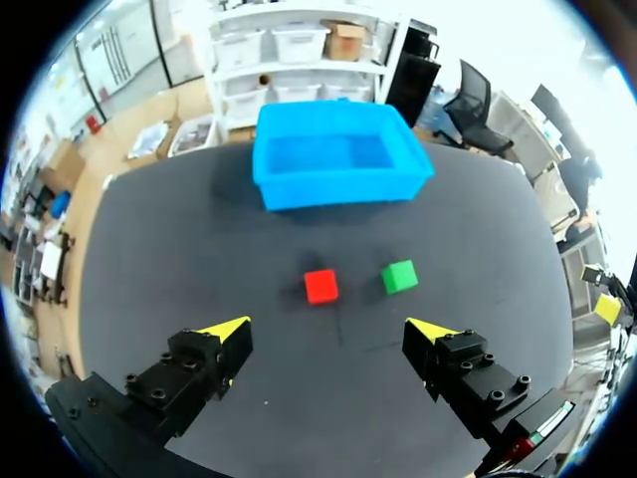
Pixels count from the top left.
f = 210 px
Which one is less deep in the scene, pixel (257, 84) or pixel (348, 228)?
Pixel (348, 228).

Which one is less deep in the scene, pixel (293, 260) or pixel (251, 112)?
Pixel (293, 260).

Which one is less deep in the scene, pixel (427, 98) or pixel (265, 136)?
Pixel (265, 136).

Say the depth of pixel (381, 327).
Depth: 230 mm.

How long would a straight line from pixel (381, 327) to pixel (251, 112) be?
That's roughly 1452 mm.

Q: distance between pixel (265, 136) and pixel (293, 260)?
Around 166 mm, point to point.

